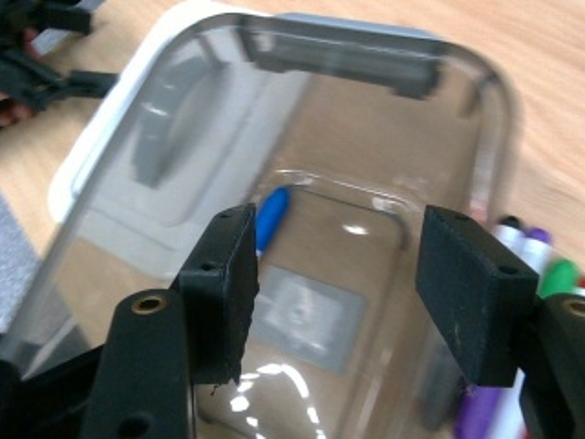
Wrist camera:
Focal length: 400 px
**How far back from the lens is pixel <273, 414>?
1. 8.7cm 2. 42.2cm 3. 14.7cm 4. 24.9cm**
4. 24.9cm

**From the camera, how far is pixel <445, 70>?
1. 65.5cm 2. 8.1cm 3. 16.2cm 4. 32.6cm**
3. 16.2cm

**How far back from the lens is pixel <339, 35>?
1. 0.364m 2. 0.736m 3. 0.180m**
3. 0.180m

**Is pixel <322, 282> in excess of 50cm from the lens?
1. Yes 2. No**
2. No

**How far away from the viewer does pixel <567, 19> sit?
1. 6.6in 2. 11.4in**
2. 11.4in

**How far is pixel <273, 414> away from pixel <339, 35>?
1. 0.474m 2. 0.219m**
2. 0.219m

